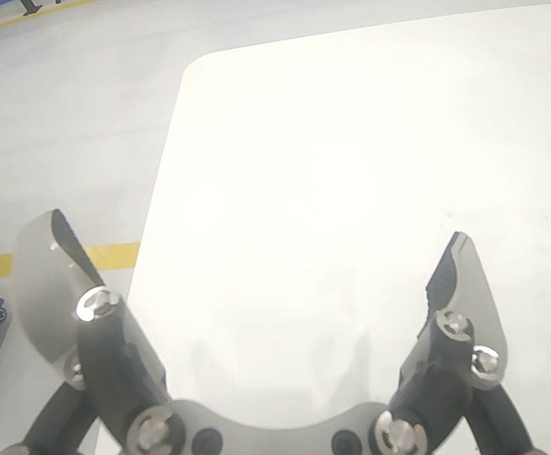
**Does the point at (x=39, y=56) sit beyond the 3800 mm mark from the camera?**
Nope

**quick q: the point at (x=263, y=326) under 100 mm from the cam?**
Nope

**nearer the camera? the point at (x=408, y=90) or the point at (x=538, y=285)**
point at (x=538, y=285)

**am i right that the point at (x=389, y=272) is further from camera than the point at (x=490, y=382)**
Yep

